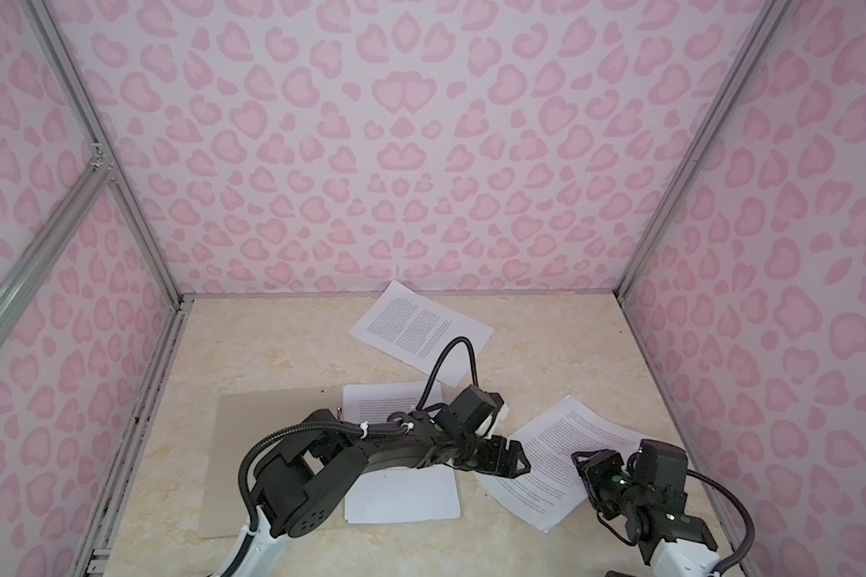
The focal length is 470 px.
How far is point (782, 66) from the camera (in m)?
0.778
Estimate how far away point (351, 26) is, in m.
0.811
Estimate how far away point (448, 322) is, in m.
1.169
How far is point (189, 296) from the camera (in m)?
1.259
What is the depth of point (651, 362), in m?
1.149
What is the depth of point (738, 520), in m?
0.894
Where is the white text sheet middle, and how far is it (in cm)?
(395, 323), 117.1 cm
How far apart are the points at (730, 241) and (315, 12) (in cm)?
87.4
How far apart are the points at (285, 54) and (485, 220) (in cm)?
54.9
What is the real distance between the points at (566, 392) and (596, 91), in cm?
60.6
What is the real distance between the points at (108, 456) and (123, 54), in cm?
77.7
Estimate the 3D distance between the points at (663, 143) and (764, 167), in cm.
19.0
